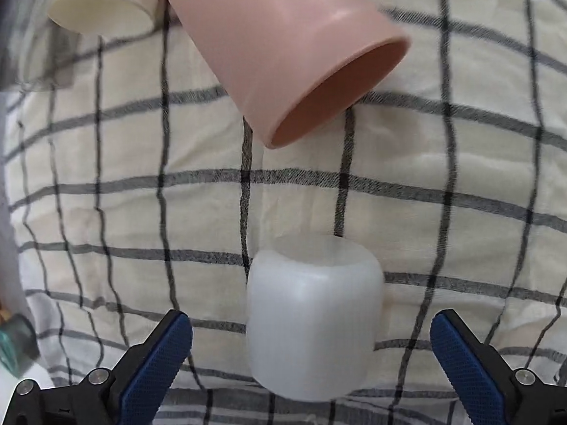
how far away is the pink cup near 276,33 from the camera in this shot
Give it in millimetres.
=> About 81 mm.
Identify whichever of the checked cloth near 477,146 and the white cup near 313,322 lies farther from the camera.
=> The checked cloth lies farther out.
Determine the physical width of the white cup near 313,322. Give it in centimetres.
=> Just about 6.1 cm.
